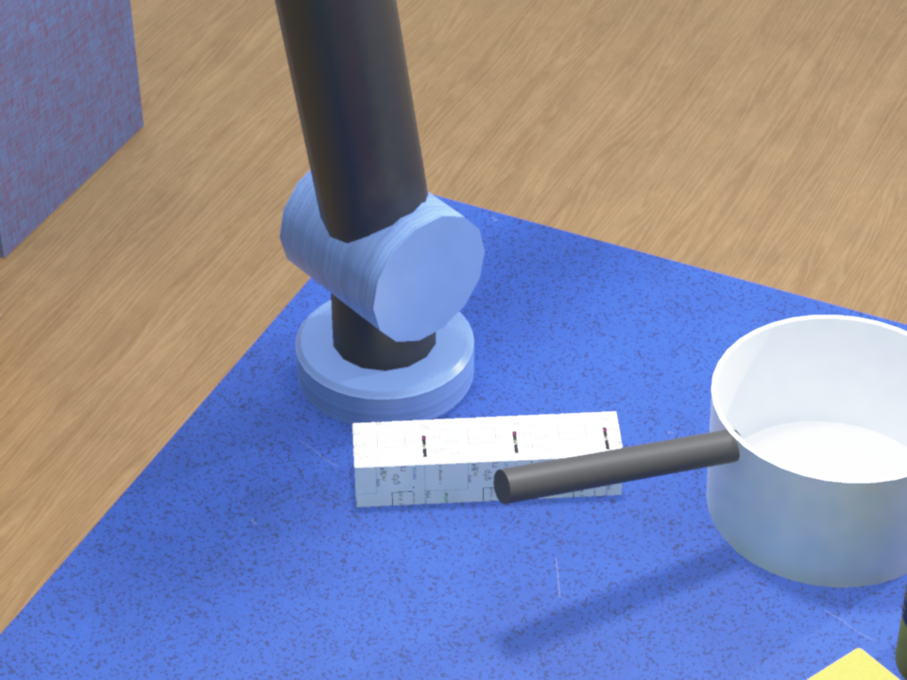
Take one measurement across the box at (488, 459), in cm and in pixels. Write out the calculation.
Real span ~ 5.7 cm
Endpoints: (486, 417), (490, 499)
Span in pixels = sqrt((490 - 486)**2 + (499 - 417)**2) = 82 px
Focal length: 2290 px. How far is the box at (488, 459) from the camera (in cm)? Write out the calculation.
Distance = focal length * real span / span in pixels = 2290 * 5.7 / 82 = 159.2 cm
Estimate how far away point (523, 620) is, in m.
1.48
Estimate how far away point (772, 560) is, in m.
1.50
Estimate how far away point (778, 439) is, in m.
1.61
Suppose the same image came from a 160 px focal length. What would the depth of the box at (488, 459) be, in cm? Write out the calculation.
Distance = focal length * real span / span in pixels = 160 * 5.7 / 82 = 11.1 cm
